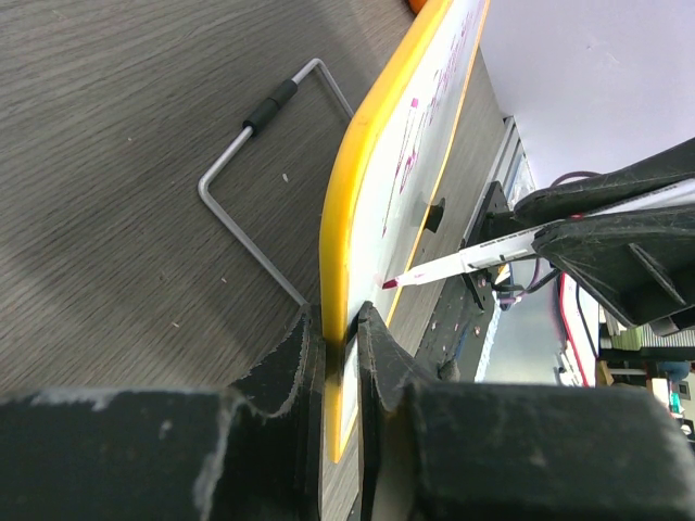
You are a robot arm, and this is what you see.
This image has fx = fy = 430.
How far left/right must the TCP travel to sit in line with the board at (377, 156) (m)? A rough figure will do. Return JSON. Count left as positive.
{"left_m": -0.01}
